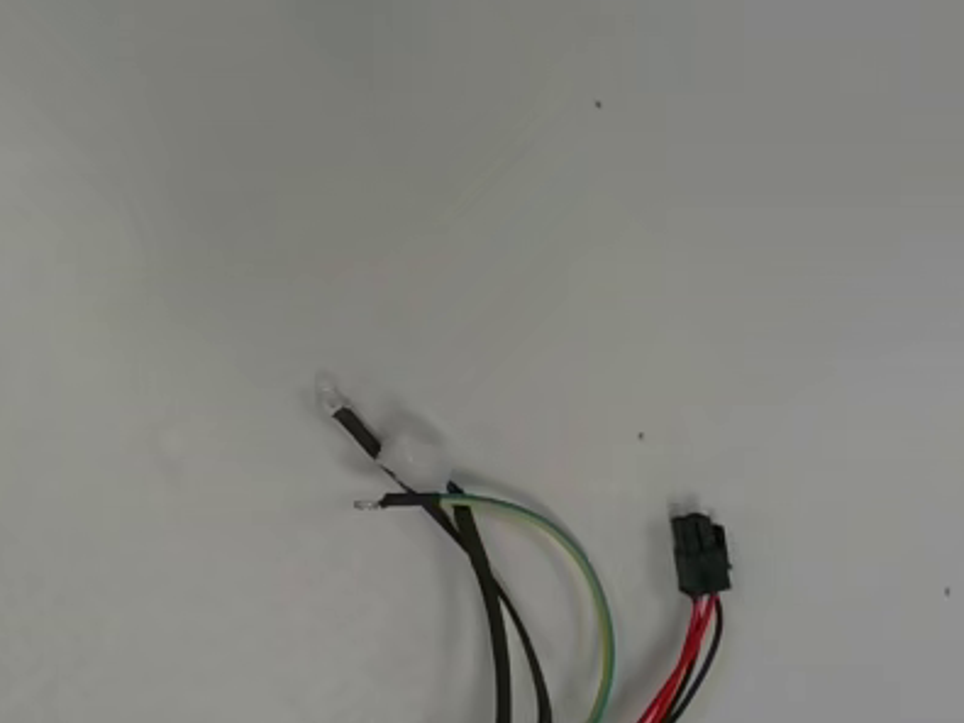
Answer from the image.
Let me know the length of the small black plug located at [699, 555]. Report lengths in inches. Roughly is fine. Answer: around 1 inch
